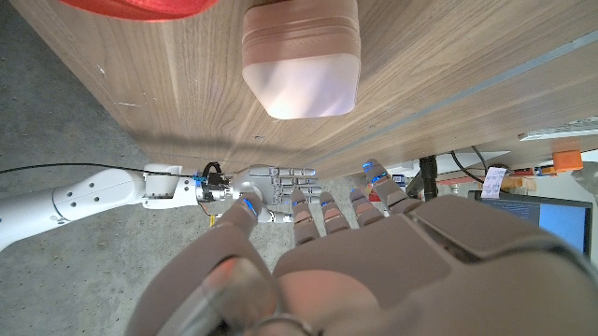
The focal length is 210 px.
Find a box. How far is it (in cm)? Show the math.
Pixel: (299, 58)
Opposite edges: (242, 59), (360, 59)
Apparent size = 360 - 242 = 118 px
Real size ≈ 9.1 cm
Depth = focal length × real size / apparent size = 210 × 9.1 / 118 = 16.2 cm
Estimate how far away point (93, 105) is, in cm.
73.0
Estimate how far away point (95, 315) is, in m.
0.670
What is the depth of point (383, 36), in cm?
19.4
